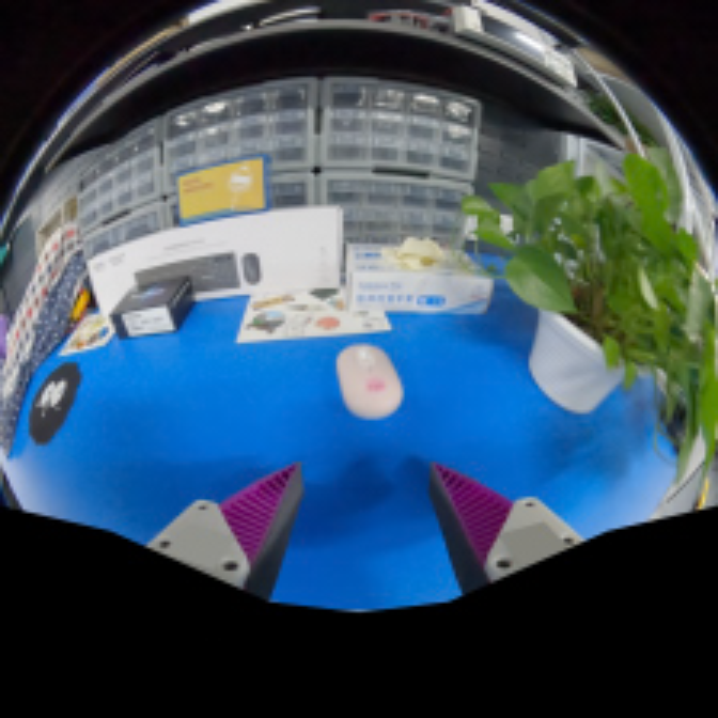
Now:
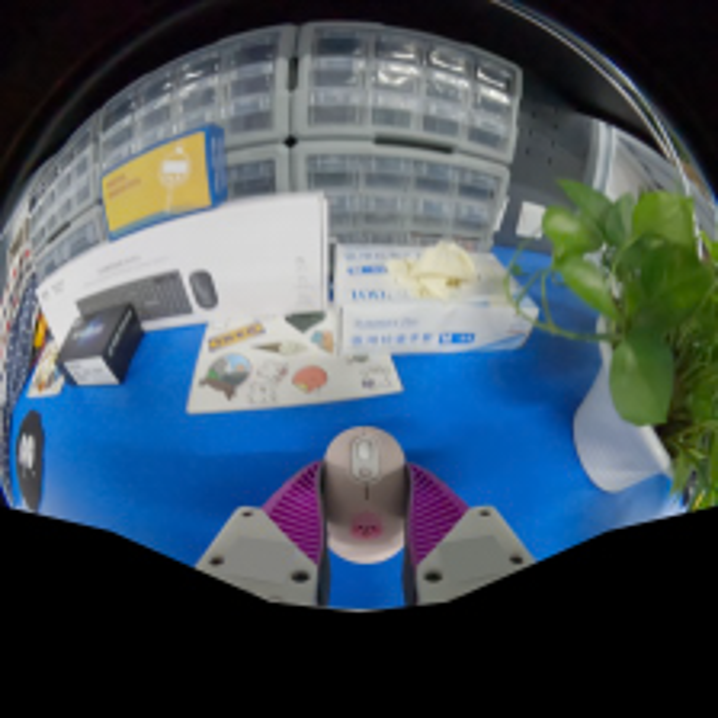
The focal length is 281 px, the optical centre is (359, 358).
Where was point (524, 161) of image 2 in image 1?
[496, 180]
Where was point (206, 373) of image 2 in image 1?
[251, 321]
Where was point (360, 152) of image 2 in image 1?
[363, 178]
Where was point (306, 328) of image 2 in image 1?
[324, 298]
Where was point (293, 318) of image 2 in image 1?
[315, 292]
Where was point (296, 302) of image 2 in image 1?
[318, 281]
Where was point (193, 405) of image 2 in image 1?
[242, 339]
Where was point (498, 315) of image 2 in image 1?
[460, 283]
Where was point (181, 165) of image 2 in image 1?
[245, 178]
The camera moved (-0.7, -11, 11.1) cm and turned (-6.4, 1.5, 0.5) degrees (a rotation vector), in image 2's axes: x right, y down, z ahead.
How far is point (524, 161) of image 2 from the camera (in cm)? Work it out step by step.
Same point in image 1: (496, 180)
Lens distortion: too large to triangulate
Estimated depth ~ 38.9 cm
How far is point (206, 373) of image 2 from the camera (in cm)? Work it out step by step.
Same point in image 1: (251, 321)
Lens distortion: too large to triangulate
Estimated depth ~ 26.5 cm
